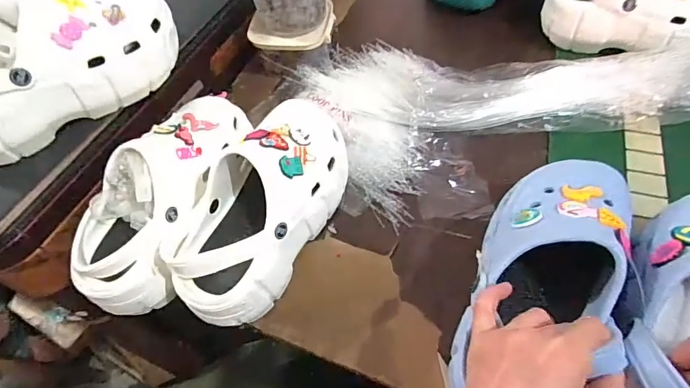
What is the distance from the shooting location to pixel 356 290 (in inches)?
17.64

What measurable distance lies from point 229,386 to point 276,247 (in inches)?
17.14

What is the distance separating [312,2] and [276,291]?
14.73 inches

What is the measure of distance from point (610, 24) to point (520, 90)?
6.41 inches

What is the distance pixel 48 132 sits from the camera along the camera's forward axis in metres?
0.425

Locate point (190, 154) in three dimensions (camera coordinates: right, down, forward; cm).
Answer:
(-15.7, -4.0, 44.5)

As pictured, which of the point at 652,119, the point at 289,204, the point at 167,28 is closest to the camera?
the point at 289,204

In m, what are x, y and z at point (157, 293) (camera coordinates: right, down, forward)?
(-0.182, 0.096, 0.425)

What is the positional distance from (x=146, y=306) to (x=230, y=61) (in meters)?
0.362

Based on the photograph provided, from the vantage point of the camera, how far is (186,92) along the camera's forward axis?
0.578 meters

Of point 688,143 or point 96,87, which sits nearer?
point 96,87

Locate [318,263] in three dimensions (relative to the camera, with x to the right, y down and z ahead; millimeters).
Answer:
(-29, 74, 467)

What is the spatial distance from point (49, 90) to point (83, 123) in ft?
0.193

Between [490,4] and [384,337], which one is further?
[490,4]

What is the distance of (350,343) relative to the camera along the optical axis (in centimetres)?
41.9

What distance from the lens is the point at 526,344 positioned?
0.260 meters

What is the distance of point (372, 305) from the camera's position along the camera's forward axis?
435mm

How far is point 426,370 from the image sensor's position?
0.395 m

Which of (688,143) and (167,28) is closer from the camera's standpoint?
(167,28)

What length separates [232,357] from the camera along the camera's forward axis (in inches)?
29.22

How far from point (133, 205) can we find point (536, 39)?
0.578m

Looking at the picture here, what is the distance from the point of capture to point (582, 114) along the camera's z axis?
1.731ft

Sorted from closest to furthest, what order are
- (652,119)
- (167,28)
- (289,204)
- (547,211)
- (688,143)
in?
(547,211), (289,204), (167,28), (652,119), (688,143)
